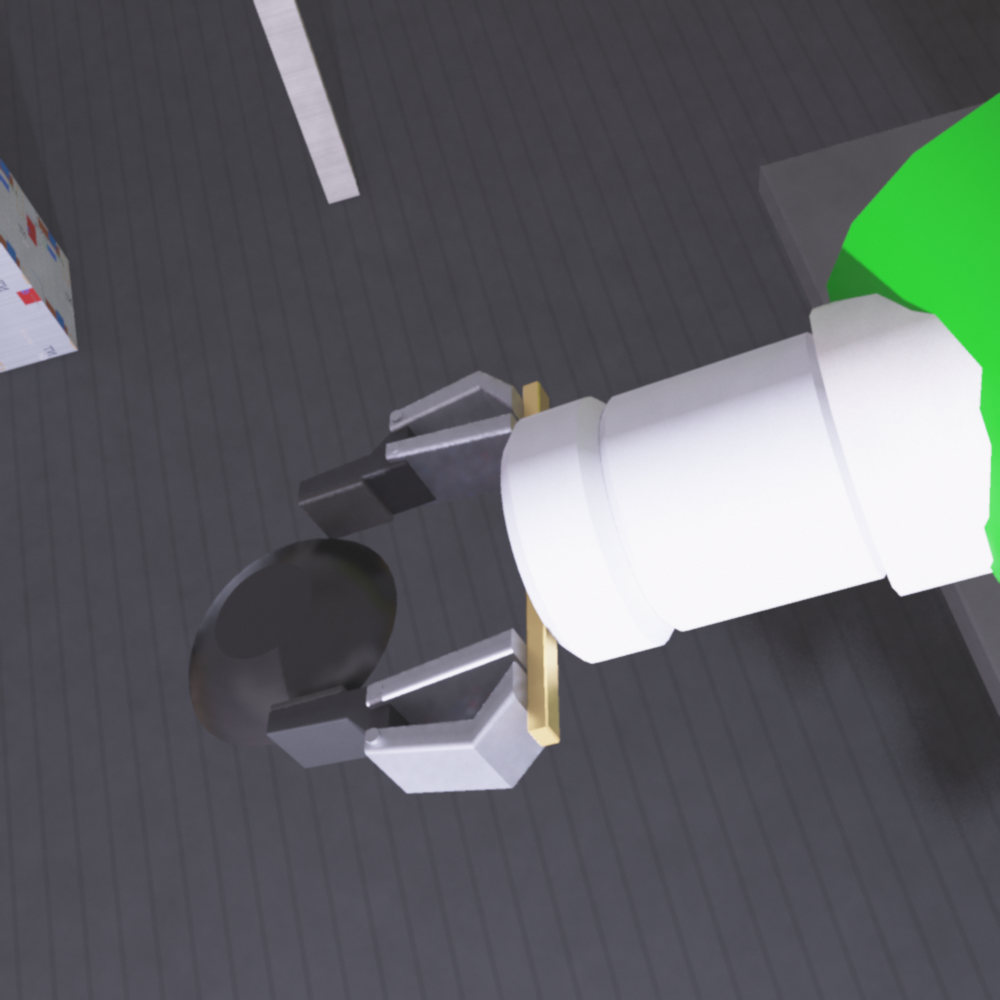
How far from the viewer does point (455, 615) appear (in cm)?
153.3

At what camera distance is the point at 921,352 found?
335 millimetres

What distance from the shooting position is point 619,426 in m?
0.372

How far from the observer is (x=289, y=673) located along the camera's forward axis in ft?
1.363

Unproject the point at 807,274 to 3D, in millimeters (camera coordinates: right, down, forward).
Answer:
(209, -154, 917)

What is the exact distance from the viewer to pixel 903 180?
34.5cm

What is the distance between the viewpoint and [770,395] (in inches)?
13.94

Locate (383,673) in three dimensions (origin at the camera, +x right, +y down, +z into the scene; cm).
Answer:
(-13.1, 19.5, 151.1)

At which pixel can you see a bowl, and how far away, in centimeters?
(290, 634), 42.0 centimeters

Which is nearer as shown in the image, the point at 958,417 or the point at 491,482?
the point at 958,417

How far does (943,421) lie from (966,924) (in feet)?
3.663

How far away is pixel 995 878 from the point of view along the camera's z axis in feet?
4.325

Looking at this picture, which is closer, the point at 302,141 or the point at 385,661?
the point at 385,661

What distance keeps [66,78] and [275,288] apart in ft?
1.862

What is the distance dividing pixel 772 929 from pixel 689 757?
7.50 inches

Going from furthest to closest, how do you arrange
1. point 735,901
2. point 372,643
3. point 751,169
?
point 751,169 → point 735,901 → point 372,643

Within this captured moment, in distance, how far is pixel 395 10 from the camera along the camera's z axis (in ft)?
6.629

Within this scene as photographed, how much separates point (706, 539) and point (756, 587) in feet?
0.070
